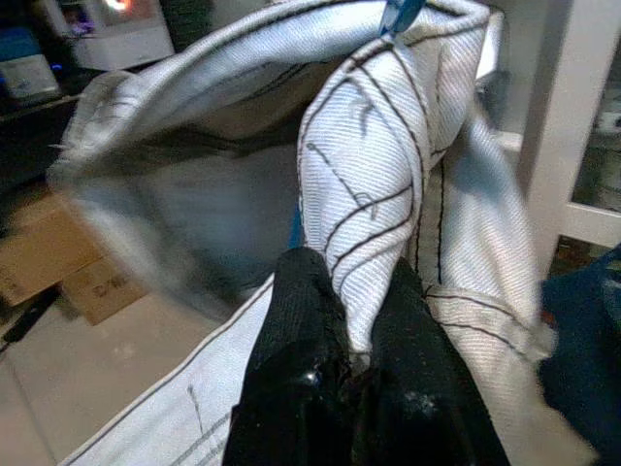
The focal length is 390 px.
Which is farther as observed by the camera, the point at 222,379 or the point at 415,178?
the point at 222,379

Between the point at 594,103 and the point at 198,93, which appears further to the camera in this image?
the point at 594,103

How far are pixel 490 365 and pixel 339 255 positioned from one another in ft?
0.150

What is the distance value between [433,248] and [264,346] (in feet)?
0.206

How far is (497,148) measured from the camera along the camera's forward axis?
0.330 feet

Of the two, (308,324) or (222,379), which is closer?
(308,324)

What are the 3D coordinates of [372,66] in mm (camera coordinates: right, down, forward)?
(10, -28, 67)

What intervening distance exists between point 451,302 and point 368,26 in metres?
0.067

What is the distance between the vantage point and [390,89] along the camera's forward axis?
6.7cm

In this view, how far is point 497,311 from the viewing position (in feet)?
0.317

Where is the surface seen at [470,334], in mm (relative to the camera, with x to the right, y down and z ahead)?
(37, 25, 91)

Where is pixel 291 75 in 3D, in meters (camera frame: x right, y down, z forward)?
(-0.005, -0.038, 0.097)

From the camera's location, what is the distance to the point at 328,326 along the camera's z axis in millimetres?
64

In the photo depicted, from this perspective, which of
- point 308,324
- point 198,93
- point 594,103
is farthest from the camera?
point 594,103

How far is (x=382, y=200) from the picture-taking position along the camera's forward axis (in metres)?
0.068

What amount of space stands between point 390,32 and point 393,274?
0.044 meters

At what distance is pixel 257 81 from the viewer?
0.093 meters

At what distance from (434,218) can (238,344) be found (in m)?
0.065

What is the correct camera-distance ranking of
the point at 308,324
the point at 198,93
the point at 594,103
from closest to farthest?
the point at 308,324 < the point at 198,93 < the point at 594,103

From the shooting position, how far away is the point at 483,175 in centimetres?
10.1

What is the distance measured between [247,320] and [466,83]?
81 millimetres

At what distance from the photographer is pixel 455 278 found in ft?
0.340

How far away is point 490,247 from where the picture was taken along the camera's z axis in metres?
0.104
